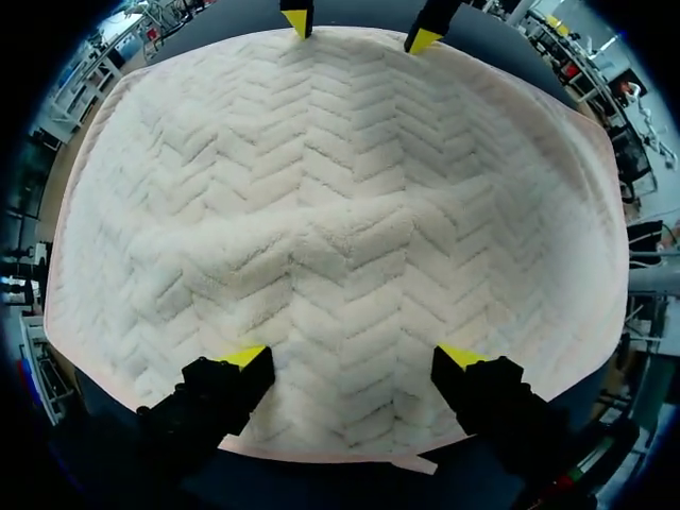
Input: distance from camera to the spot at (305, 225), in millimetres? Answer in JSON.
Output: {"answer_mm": 101}
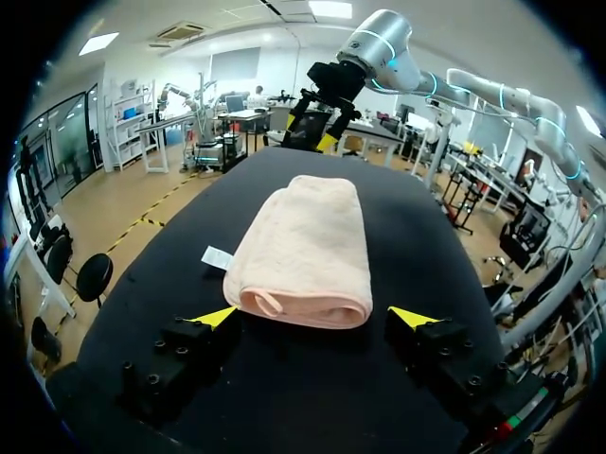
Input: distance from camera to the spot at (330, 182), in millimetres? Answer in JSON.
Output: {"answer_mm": 452}
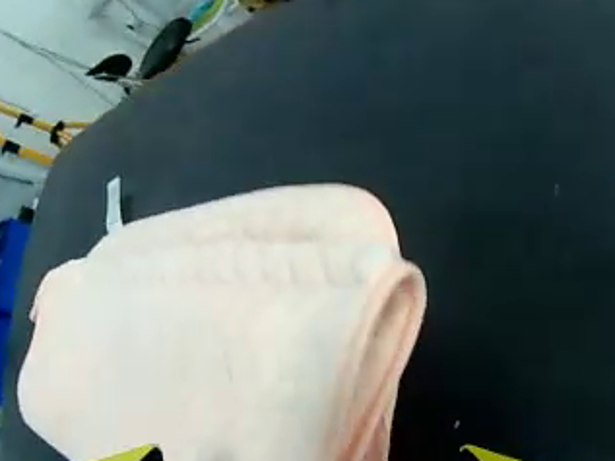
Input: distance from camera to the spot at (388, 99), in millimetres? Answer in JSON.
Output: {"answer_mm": 197}
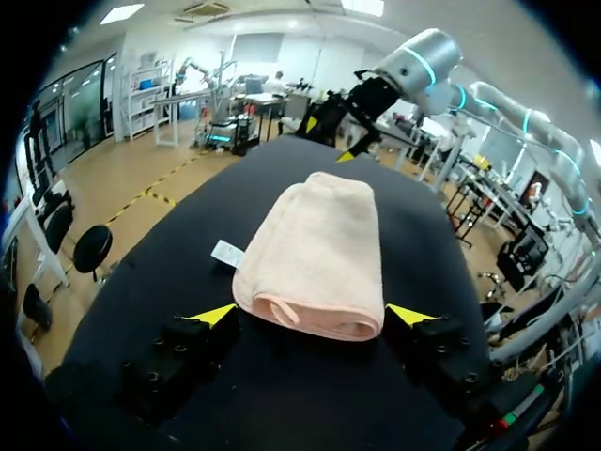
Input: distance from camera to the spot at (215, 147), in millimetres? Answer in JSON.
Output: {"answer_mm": 2090}
